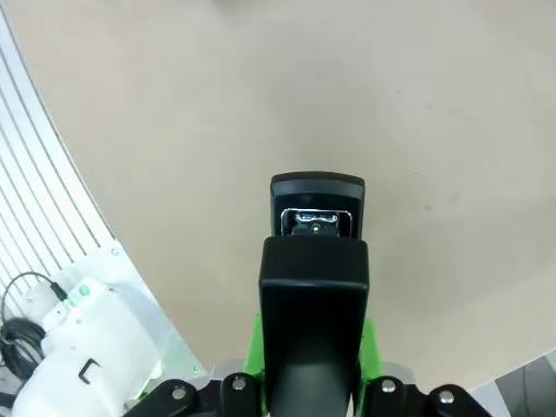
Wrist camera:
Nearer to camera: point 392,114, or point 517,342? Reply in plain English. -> The closer one is point 392,114.
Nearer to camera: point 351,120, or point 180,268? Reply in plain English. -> The closer one is point 351,120.
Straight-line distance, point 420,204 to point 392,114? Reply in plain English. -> It's about 7.7 centimetres.
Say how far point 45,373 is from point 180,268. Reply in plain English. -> ~20.0 centimetres
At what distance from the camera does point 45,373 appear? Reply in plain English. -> 34.5 centimetres or so.
